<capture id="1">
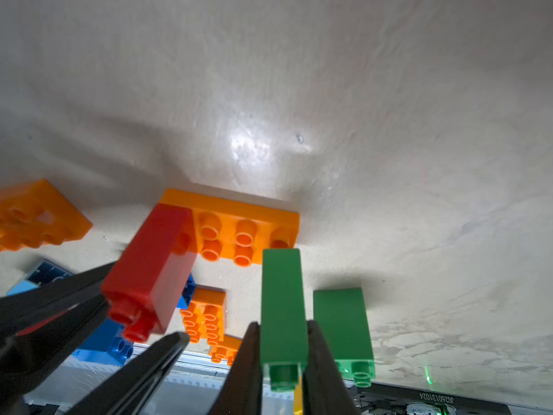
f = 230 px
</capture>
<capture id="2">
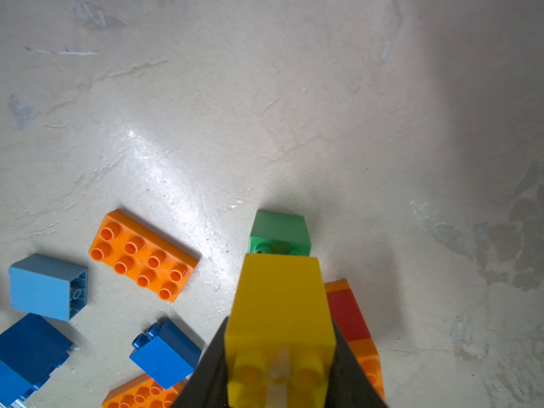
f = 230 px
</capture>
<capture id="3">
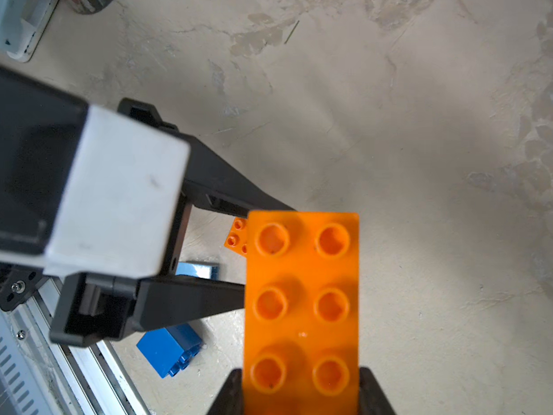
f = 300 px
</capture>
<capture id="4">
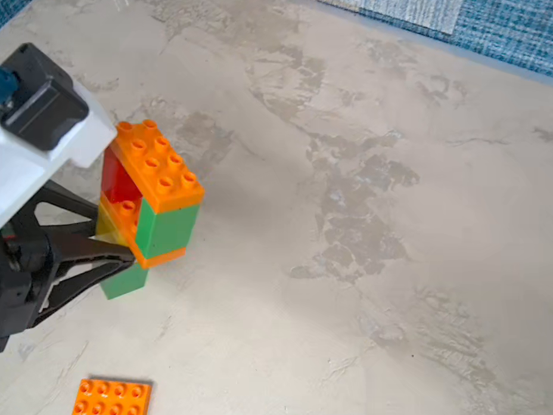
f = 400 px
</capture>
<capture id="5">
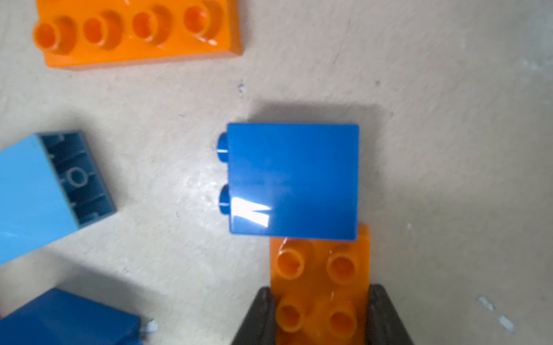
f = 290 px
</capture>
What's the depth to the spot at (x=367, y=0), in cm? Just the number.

8.3

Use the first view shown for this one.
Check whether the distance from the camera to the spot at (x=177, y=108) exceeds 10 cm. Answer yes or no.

no

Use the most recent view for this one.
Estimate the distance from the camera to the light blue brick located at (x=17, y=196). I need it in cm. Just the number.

11.0

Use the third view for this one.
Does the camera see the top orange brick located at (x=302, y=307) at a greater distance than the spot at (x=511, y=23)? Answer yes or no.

no

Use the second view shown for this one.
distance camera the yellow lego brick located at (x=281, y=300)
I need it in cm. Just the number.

8.2

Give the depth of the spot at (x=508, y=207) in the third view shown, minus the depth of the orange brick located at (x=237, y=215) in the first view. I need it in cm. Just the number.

13.9

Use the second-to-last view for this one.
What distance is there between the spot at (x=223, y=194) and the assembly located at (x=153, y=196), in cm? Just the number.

21.1

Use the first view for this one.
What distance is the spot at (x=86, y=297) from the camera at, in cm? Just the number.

9.5

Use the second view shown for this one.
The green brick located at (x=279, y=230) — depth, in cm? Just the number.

13.1

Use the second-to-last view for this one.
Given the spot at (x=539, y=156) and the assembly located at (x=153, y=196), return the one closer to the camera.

assembly located at (x=153, y=196)

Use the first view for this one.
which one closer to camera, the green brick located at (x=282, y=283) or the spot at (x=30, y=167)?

green brick located at (x=282, y=283)

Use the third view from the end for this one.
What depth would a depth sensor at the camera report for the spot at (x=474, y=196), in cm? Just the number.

25.2

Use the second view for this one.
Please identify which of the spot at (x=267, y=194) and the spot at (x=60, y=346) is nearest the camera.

spot at (x=267, y=194)

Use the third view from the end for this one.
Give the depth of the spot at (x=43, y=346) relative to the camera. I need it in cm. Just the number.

34.5

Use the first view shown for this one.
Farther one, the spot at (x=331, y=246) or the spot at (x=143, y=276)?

spot at (x=331, y=246)

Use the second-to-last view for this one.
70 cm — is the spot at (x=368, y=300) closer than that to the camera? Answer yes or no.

yes

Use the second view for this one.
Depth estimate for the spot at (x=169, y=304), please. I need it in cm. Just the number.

17.7

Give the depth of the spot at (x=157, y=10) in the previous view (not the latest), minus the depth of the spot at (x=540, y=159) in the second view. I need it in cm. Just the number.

48.5

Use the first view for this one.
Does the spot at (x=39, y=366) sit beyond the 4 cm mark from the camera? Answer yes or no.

yes

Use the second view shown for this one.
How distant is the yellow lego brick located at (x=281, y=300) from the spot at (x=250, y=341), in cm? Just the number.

1.7

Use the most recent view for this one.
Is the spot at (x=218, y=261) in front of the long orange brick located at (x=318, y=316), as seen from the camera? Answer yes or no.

no

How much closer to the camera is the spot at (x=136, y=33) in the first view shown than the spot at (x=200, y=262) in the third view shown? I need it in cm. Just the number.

23.6

